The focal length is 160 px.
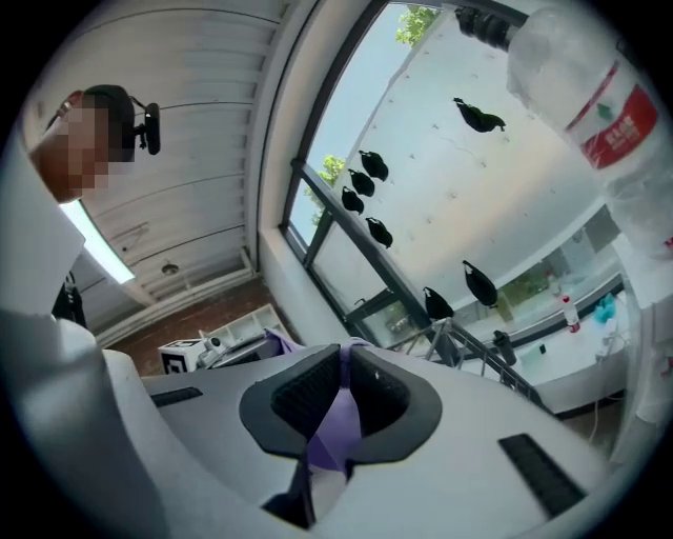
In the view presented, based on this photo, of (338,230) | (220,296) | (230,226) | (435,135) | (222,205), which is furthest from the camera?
(220,296)

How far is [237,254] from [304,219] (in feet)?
5.12

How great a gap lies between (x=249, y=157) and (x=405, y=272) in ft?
5.60

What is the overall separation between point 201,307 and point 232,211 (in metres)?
1.64

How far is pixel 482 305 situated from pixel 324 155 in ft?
5.27

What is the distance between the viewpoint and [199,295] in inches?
71.68

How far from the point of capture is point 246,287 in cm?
250.0

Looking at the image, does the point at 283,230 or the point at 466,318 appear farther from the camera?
the point at 283,230

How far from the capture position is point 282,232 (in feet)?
6.66

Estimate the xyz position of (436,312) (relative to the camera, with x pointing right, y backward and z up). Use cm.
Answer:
(59.3, -92.5, -28.4)

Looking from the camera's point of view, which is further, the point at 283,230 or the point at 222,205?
the point at 283,230

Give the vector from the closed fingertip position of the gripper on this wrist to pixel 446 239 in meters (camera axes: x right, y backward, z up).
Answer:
(0.576, -0.691, 0.214)

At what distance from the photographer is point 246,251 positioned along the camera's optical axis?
2.41 m

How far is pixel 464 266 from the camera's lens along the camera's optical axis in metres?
0.77

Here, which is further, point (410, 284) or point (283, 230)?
point (283, 230)

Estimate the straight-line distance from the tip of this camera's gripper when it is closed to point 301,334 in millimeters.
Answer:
2426

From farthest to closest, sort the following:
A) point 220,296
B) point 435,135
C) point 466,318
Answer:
1. point 220,296
2. point 466,318
3. point 435,135

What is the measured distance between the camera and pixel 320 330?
1.63 metres

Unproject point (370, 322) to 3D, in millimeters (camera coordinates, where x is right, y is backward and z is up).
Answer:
(261, -1561, -556)

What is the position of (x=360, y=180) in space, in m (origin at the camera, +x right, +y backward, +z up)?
(0.105, -1.021, 0.610)

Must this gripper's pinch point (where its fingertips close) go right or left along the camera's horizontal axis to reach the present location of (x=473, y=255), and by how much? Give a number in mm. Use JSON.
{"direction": "right", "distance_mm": 698}

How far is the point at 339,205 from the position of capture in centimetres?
119.7

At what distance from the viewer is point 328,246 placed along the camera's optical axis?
1.52 meters

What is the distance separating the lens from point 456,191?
66.5 cm

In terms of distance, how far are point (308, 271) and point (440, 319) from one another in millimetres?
1456

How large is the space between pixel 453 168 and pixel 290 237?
6.159 feet

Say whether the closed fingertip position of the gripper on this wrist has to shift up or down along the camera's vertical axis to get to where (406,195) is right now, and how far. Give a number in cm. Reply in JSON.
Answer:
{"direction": "up", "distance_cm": 48.8}
